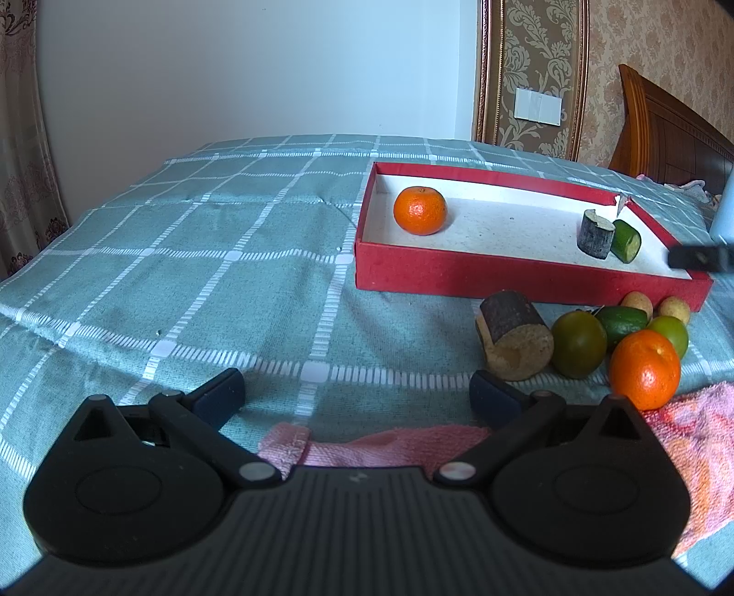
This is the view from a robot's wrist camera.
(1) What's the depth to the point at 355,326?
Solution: around 19 cm
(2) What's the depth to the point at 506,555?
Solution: around 4 cm
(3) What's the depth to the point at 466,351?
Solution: around 17 cm
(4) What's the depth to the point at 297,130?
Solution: around 83 cm
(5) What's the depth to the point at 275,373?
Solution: around 16 cm
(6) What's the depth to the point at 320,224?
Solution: around 30 cm
